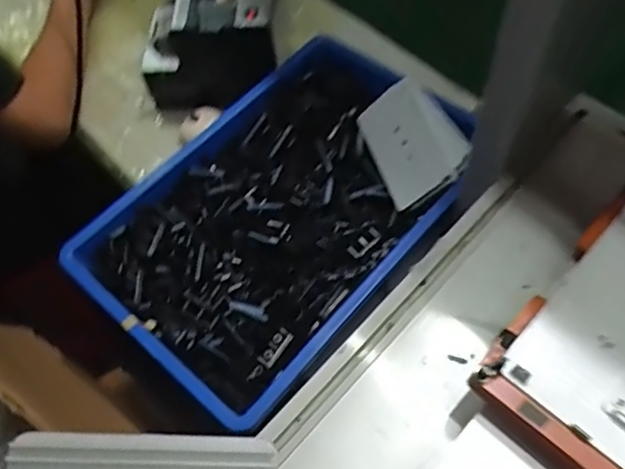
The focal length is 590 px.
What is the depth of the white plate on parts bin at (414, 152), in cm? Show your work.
Opposite edges: (386, 89), (444, 186)
Actual span ≈ 13.0 cm
Span in the image = sqrt((444 - 386)^2 + (186 - 89)^2) = 113 px
Distance = focal length * actual span / span in the image = 590 * 13.0 / 113 = 67.9 cm
